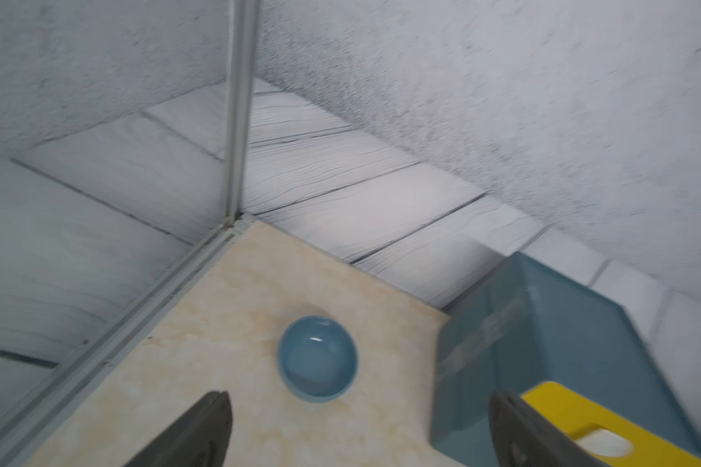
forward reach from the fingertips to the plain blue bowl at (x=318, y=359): 22.9 cm
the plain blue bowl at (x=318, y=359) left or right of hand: left
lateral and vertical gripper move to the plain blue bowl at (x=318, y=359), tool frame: left: 4.1 cm / down: 25.8 cm
